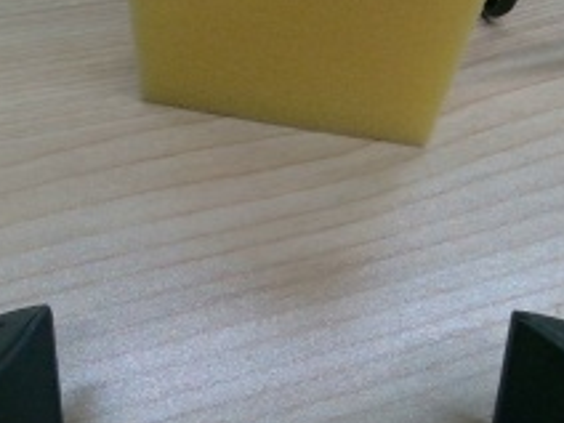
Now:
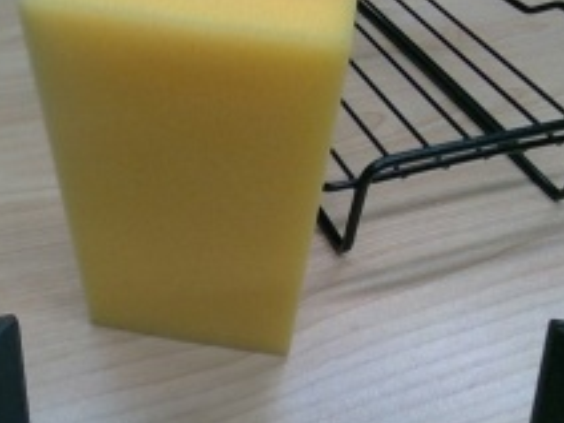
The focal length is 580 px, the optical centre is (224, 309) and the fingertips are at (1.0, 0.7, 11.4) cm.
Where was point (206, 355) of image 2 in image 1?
[307, 143]
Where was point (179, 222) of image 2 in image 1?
out of view
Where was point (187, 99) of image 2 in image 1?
out of view
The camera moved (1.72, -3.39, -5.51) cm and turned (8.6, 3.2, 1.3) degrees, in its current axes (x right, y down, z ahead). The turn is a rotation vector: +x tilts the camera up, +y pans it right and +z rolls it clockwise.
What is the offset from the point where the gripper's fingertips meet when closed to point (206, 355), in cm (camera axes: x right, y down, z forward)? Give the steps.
In image 1: (307, 143)
Lens distortion: small
With the camera's turn undone = (307, 143) rotated by (-8.6, -3.2, -1.3) degrees = (269, 233)
Disparity in y = 233 - 355 = -122 px
Pixels from centre = 233 - 309 = -76 px
Depth = (focal length × move down - pixels from centre × move ahead) / disparity = (580 × (-3.39) - (-76) × (-5.51)) / (-122) = (-1966.2 - 418.76) / (-122) = -2384.96 / (-122) = 19.5 cm
Right of the camera = (x - centre x) × depth / focal length = (206 - 224) × 19.5 / 580 = -0.6 cm
Down from the camera = (y - centre y) × depth / focal length = (355 - 309) × 19.5 / 580 = 1.5 cm
From the fingertips = (right, down, depth) - fingertips = (-0.6, 1.5, 19.5) - (1.0, 0.7, 11.4) = (-1.6, 0.8, 8.1) cm
Is that point where the fingertips would close? no
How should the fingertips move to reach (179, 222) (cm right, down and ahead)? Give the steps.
In image 1: out of view, so can't triangulate
Estimated depth ≈ 15.4 cm
Right of the camera = (x - centre x) × depth / focal length = (179 - 224) × 15.4 / 580 = -1.2 cm
Down from the camera = (y - centre y) × depth / focal length = (222 - 309) × 15.4 / 580 = -2.3 cm
From the fingertips = (right, down, depth) - fingertips = (-1.2, -2.3, 15.4) - (1.0, 0.7, 11.4) = (-2.2, -3.0, 4.0) cm
Is that point where the fingertips would close? no
